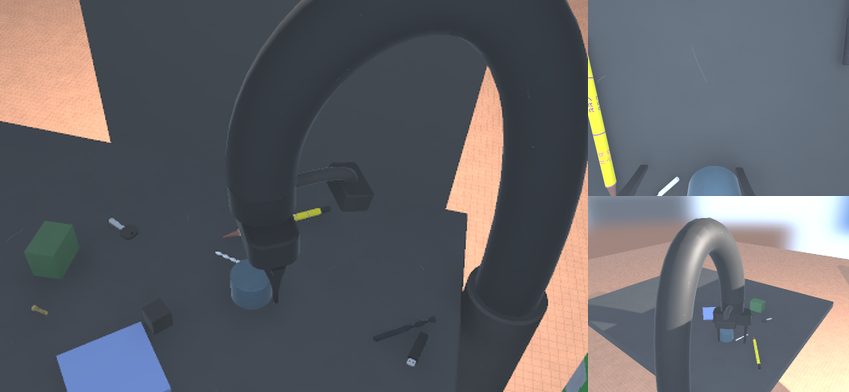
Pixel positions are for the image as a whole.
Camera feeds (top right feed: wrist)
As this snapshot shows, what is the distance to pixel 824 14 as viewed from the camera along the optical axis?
116 mm

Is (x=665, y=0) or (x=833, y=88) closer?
(x=665, y=0)

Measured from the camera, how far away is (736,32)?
11.2cm

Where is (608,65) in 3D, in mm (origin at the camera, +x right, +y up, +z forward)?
(-88, 26, 107)

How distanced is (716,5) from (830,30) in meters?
0.086

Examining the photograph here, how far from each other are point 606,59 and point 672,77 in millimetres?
55

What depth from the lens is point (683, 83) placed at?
116mm

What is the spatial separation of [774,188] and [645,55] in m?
0.162

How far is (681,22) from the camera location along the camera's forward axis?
0.107 meters

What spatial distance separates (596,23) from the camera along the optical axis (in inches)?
3.98

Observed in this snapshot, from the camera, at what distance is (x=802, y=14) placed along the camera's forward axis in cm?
11.5

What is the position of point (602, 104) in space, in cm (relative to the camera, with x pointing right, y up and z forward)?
(-9.8, -0.6, 11.2)

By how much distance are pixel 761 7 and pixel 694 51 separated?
0.058 m

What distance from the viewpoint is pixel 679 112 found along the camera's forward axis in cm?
12.0

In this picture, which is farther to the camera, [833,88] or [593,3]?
[833,88]

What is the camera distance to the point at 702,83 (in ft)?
0.384
